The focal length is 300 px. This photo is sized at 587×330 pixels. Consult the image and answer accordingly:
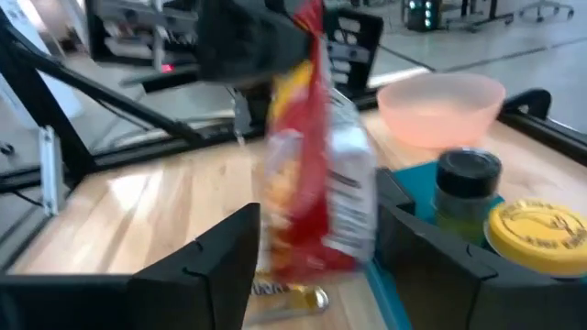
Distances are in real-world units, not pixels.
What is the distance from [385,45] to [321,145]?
4828 mm

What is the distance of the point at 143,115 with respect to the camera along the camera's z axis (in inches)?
20.89

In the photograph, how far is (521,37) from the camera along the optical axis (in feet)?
11.767

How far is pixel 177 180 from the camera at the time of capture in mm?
497

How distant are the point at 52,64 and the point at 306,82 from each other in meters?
0.543

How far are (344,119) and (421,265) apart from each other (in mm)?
51

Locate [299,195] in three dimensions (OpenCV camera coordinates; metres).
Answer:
(0.002, 0.009, 0.090)

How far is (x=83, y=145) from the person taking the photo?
552 mm

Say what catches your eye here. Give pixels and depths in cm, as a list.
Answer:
- red snack packet (315, 157): 9.1 cm

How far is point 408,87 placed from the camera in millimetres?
504

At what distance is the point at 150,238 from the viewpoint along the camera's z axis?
385 mm

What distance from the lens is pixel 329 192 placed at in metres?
0.090

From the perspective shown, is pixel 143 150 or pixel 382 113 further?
pixel 143 150

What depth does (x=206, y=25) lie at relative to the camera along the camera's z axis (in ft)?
0.508

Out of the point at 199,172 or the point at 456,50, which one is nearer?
the point at 199,172

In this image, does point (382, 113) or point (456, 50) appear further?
point (456, 50)

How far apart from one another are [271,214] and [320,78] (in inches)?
1.93

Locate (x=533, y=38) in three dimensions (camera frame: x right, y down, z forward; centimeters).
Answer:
(280.9, -152.2, 348.0)
